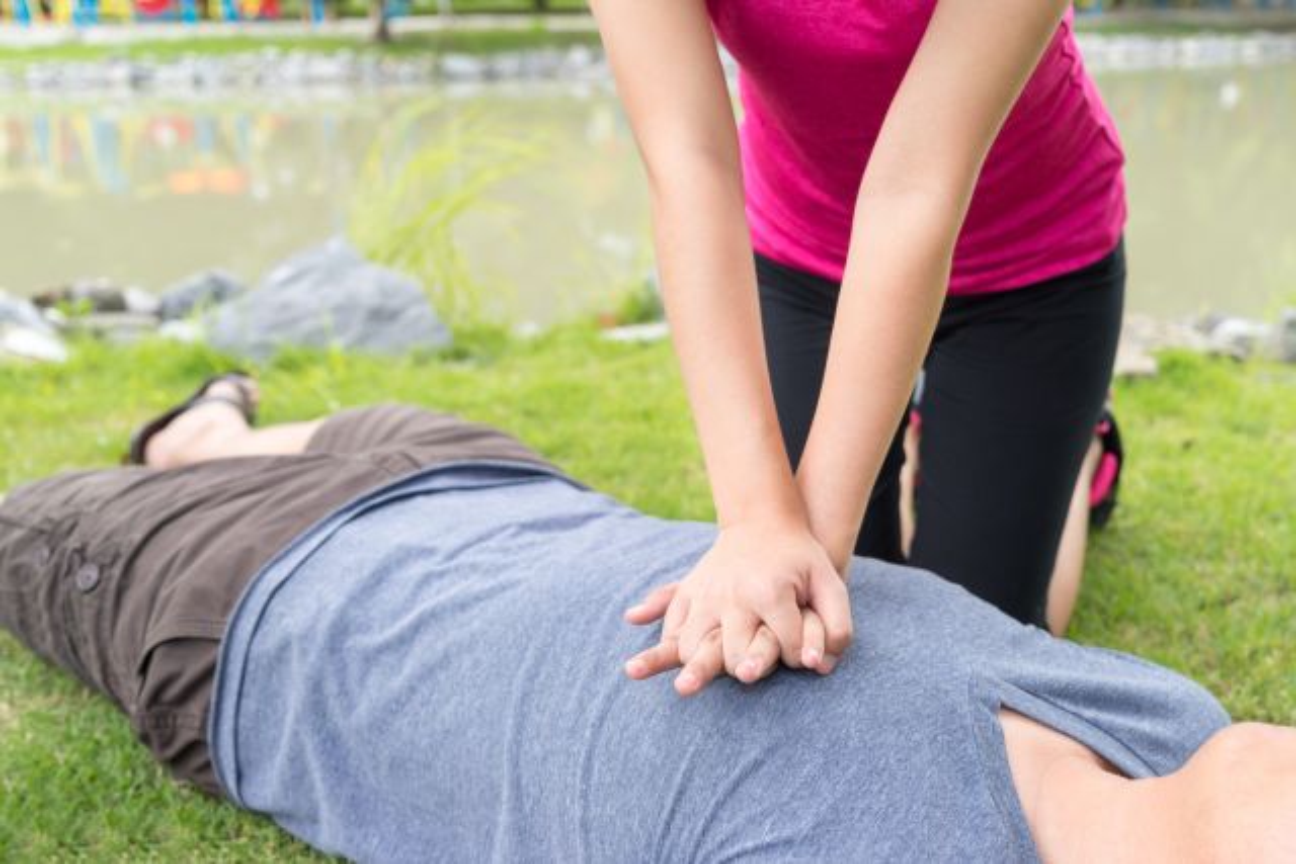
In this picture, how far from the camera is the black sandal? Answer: It's about 2.92 m away.
